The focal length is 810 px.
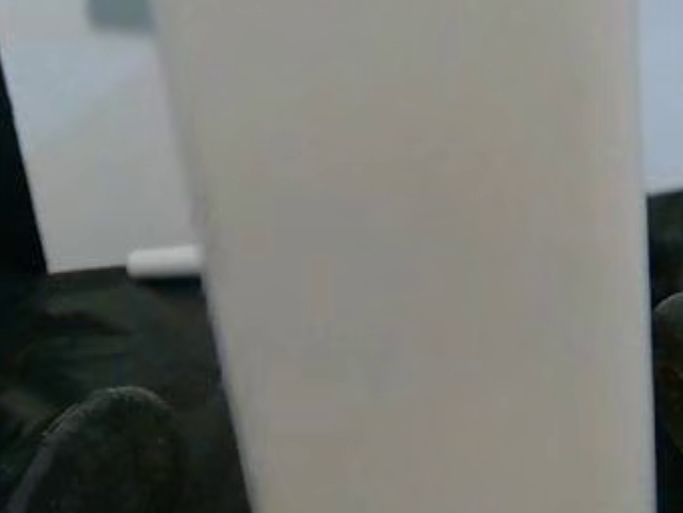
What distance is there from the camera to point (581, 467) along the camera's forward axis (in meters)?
0.080

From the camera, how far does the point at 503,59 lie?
7.3 cm

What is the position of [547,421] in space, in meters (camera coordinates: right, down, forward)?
(0.020, 0.016, 0.080)

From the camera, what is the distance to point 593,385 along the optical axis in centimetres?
7.8

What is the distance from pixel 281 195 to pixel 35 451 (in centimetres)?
3.5

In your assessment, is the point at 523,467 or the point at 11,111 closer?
the point at 523,467

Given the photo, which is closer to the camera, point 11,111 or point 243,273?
point 243,273

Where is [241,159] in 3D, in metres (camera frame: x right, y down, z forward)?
(-0.009, -0.009, 0.075)

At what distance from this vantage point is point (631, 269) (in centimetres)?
7.8

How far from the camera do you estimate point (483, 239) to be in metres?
0.077

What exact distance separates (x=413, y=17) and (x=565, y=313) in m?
0.031

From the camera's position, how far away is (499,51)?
0.073 metres

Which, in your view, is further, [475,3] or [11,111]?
[11,111]

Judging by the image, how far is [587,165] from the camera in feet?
0.246

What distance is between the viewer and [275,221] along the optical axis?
7.6 centimetres

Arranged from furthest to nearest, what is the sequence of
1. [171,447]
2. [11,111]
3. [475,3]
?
1. [11,111]
2. [171,447]
3. [475,3]

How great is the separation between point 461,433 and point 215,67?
0.043 m

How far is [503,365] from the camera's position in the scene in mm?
79

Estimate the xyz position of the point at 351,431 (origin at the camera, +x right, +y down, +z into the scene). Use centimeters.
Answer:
(0.1, 1.8, 8.3)

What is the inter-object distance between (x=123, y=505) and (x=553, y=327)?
47mm

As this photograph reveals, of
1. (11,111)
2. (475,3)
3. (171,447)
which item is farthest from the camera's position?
(11,111)
